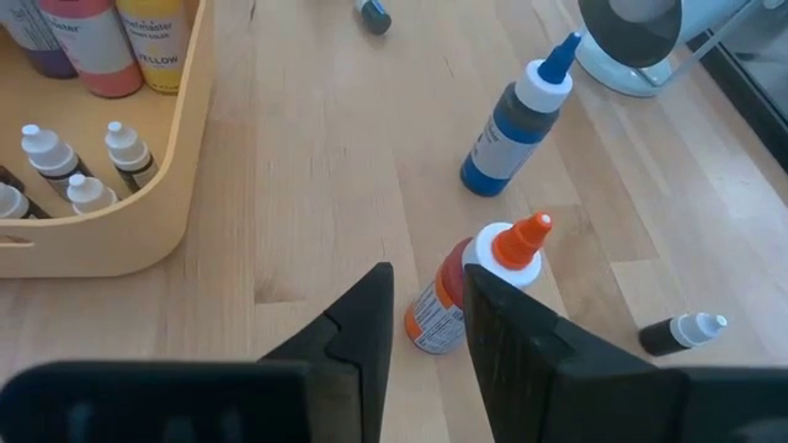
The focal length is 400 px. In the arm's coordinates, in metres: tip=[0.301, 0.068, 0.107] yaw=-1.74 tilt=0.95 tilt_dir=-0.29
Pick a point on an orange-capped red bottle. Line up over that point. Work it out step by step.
Orange-capped red bottle: pixel (442, 298)
Spot straight below the gripper: (377, 378)
Offset right in the picture ≈ 0.020 m
Offset up in the picture ≈ 0.022 m
Picture right, in the arm's axes = (cos(yaw), sin(yaw)) = (cos(-1.74), sin(-1.74)) = (-0.168, -0.986)
Picture up, in the arm's axes = (-sin(yaw), cos(yaw)) = (0.986, -0.168)
Move = offset right × picture right + offset up × picture up = 0.020 × (-0.168, -0.986) + 0.022 × (0.986, -0.168) = (0.018, -0.023) m
New position = tip + move = (0.301, 0.068) + (0.018, -0.023) = (0.319, 0.045) m
Length of the move = √(0.018² + (-0.023)²) = 0.029 m
Lined up before moving (within 0.02 m)? 0.029 ≥ 0.02, so no
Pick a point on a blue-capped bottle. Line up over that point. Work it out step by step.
Blue-capped bottle: pixel (517, 117)
Spot straight below the gripper: (377, 378)
Offset right in the picture ≈ 0.065 m
Offset up in the picture ≈ 0.126 m
Picture right, in the arm's axes = (cos(yaw), sin(yaw)) = (cos(-1.74), sin(-1.74)) = (-0.168, -0.986)
Picture up, in the arm's axes = (-sin(yaw), cos(yaw)) = (0.986, -0.168)
Move = offset right × picture right + offset up × picture up = 0.065 × (-0.168, -0.986) + 0.126 × (0.986, -0.168) = (0.113, -0.085) m
New position = tip + move = (0.301, 0.068) + (0.113, -0.085) = (0.414, -0.017) m
Length of the move = √(0.113² + (-0.085)²) = 0.141 m
Lined up before moving (within 0.02 m)? 0.141 ≥ 0.02, so no
